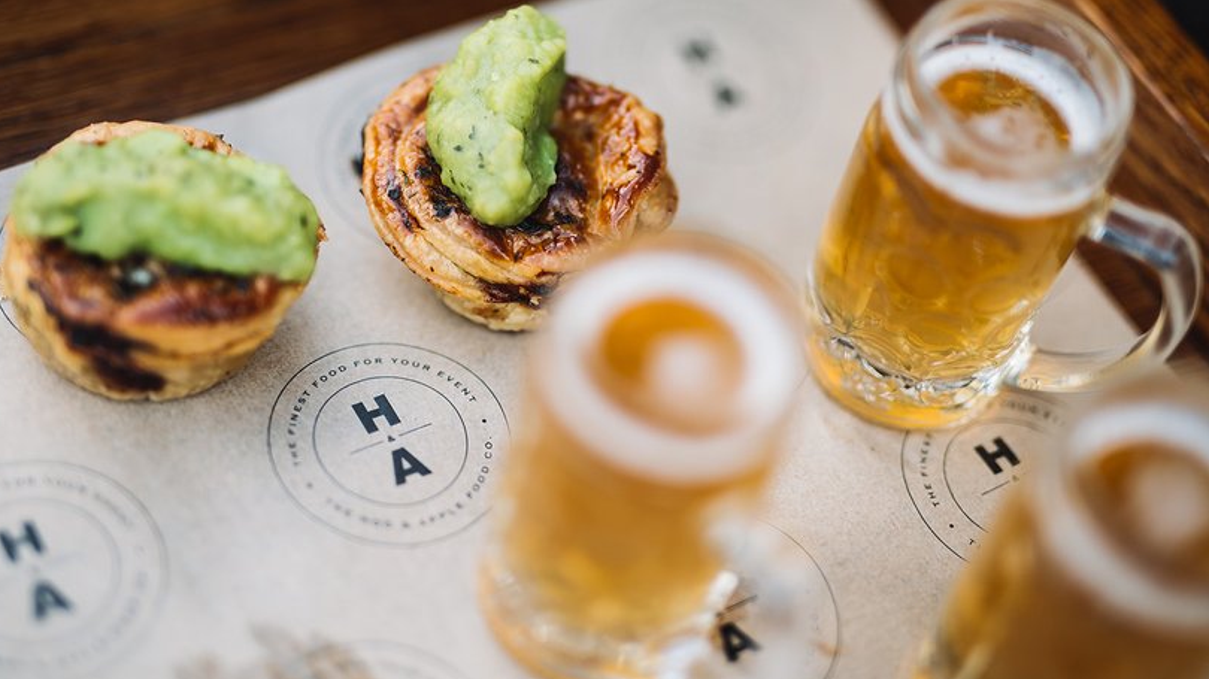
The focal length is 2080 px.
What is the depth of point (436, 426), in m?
0.371
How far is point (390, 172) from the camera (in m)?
0.377
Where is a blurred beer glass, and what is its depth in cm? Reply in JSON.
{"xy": [642, 463], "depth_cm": 30.1}
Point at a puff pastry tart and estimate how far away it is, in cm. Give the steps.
Pixel: (154, 288)
Endpoints: (8, 300), (318, 223)
Span in pixels = √((318 − 8)² + (300 − 223)²) = 319 px
Physical span ≈ 5.2 cm
Depth = focal length × physical span / span in pixels = 2080 × 5.2 / 319 = 33.9 cm
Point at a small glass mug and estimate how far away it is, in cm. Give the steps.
Pixel: (982, 217)
Endpoints: (902, 426), (1063, 8)
Span in pixels = √((1063 − 902)² + (426 − 8)²) = 448 px
Physical span ≈ 7.8 cm
Depth = focal length × physical span / span in pixels = 2080 × 7.8 / 448 = 36.2 cm
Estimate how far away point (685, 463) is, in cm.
30.1
